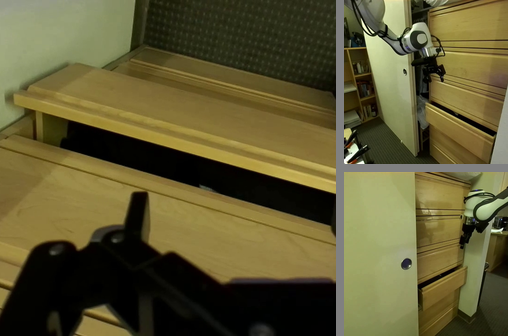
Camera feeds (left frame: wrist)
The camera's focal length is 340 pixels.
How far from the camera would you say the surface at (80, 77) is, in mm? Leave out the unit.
619
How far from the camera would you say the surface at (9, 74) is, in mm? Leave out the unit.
539
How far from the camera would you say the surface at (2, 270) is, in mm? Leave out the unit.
340
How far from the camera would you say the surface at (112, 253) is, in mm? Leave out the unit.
108
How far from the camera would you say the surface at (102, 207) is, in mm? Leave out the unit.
438
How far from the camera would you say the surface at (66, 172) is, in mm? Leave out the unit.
487
